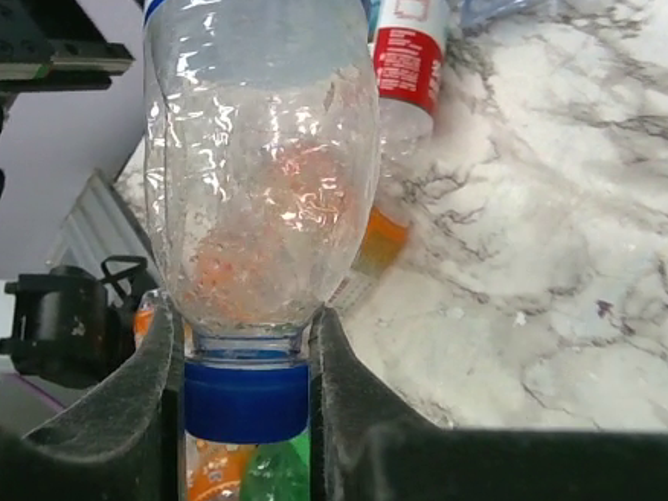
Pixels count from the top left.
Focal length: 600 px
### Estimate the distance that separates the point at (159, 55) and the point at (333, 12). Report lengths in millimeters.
37 millimeters.

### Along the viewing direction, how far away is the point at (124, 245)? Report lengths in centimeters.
64.8 centimeters.

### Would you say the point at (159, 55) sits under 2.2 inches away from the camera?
No.

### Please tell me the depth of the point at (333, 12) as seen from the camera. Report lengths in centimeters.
12.3 centimeters.

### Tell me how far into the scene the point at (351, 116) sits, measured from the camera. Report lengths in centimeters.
12.3 centimeters.

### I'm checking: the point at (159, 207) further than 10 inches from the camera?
No.

